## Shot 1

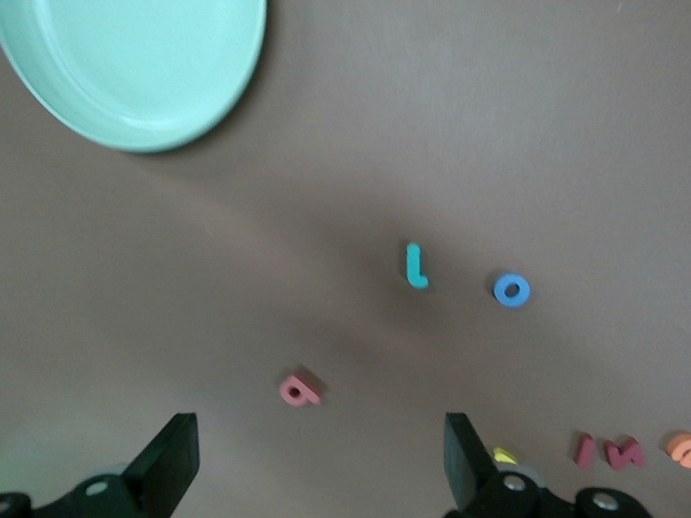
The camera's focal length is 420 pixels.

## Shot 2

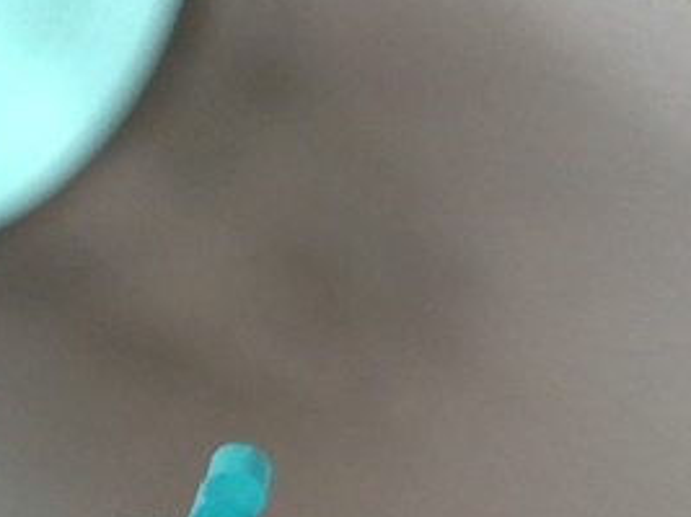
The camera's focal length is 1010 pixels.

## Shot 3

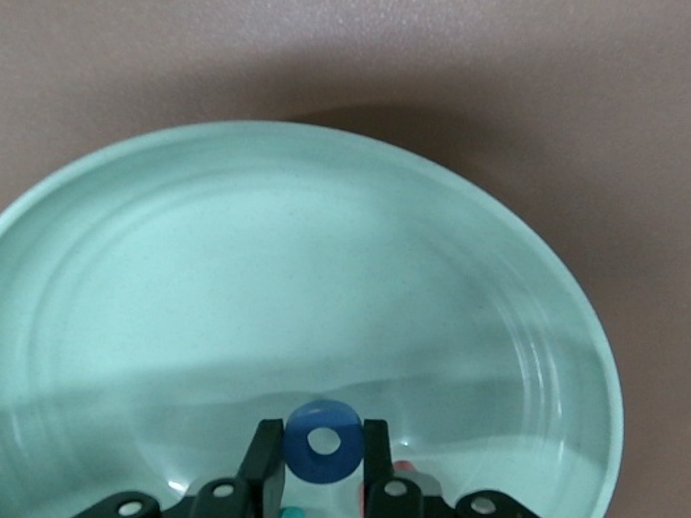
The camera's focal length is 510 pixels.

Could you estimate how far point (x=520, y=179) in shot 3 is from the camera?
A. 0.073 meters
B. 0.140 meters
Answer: B. 0.140 meters
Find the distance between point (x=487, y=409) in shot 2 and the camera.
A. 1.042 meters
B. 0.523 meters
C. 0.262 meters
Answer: C. 0.262 meters
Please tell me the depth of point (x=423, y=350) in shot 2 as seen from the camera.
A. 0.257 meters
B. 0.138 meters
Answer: A. 0.257 meters
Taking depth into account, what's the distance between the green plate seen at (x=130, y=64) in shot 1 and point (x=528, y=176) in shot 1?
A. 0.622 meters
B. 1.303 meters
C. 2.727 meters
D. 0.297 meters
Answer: D. 0.297 meters
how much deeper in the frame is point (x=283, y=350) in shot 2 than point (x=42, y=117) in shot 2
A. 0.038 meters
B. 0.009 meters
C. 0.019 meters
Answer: A. 0.038 meters
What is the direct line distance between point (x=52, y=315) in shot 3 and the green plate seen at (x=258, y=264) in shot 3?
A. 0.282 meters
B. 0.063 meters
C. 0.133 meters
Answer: B. 0.063 meters
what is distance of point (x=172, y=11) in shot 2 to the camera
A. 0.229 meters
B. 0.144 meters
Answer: A. 0.229 meters
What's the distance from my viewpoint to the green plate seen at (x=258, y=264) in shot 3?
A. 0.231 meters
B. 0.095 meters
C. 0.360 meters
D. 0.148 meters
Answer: D. 0.148 meters
